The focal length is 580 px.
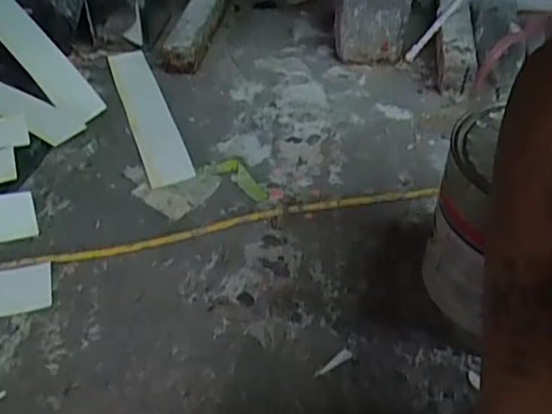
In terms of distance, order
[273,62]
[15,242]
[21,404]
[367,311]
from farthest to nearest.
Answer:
1. [273,62]
2. [15,242]
3. [367,311]
4. [21,404]

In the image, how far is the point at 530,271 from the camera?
276 millimetres

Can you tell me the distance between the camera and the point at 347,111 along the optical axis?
35.40 inches

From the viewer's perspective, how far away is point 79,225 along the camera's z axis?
0.74 metres

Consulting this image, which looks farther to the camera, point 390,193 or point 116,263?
point 390,193

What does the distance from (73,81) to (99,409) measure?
0.53m

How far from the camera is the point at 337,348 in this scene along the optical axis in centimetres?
60.2

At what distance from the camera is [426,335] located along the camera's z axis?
608mm

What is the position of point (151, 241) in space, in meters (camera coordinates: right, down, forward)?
(-0.150, 0.041, 0.702)

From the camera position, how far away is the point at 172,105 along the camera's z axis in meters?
0.91

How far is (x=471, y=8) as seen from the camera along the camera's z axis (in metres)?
1.01

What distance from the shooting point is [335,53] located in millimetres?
1017

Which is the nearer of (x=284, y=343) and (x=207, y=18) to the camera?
(x=284, y=343)

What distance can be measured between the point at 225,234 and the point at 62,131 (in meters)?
0.31

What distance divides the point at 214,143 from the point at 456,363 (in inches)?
17.46

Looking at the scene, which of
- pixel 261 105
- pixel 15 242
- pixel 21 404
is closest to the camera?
pixel 21 404

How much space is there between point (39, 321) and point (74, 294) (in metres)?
0.04

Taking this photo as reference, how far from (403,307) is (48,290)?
1.302ft

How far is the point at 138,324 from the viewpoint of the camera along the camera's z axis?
62.8 cm

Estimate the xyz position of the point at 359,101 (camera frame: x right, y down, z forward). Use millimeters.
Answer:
(130, -164, 914)

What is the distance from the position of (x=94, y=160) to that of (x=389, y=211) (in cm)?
41.2

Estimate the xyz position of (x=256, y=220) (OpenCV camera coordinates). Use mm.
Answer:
(-25, 17, 728)

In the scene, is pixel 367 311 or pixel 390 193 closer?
pixel 367 311
